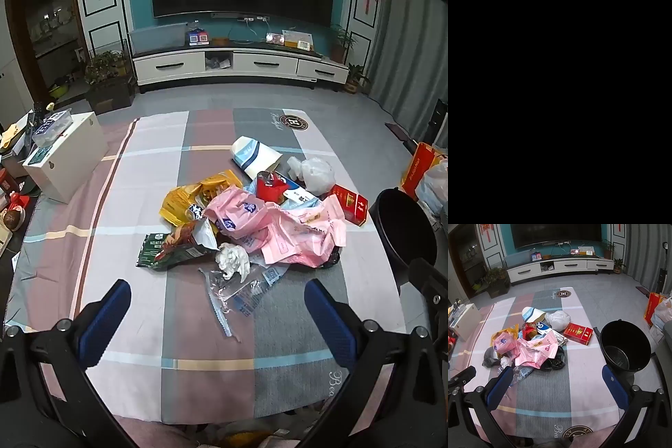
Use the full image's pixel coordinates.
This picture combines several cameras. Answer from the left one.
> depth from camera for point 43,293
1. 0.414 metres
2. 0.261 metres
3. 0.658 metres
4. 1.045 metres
2.
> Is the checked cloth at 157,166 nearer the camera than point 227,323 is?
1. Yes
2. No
2.
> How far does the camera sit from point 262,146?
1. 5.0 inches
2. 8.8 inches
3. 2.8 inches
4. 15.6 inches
4.
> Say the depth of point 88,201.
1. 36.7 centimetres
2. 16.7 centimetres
1.
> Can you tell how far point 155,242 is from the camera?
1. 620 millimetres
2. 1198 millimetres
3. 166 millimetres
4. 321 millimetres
4.
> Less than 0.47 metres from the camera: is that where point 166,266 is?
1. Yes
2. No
1.
